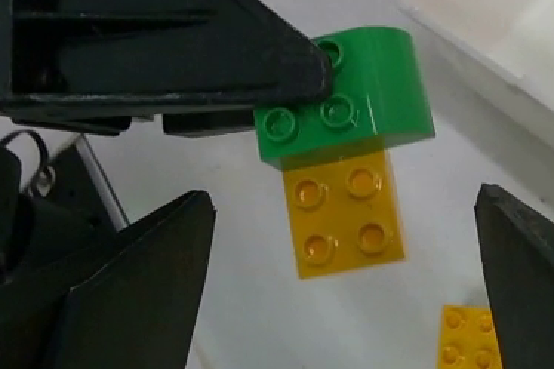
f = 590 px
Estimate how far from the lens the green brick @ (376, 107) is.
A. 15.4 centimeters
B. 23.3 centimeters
A
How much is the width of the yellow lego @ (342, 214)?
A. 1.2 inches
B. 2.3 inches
A
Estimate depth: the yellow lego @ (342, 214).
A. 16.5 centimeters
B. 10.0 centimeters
A
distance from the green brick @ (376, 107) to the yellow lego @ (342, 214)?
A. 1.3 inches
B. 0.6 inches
A
